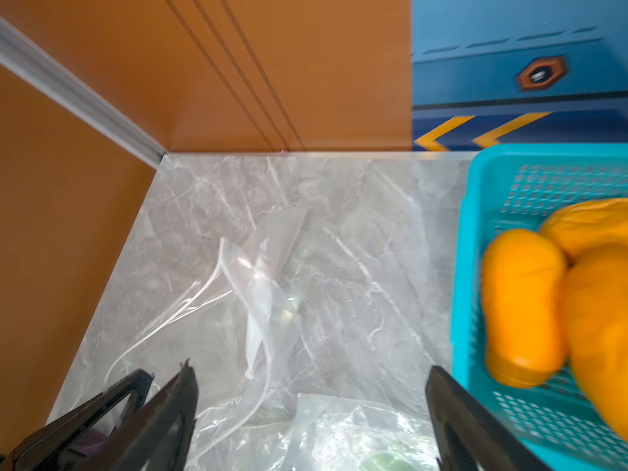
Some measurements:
<question>The teal basket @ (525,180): offset from the fingertips, in the hand frame?
1) left: 0.237 metres / up: 0.002 metres / forward: 0.227 metres
2) right: 0.237 metres / up: 0.002 metres / forward: 0.227 metres</question>
<answer>2</answer>
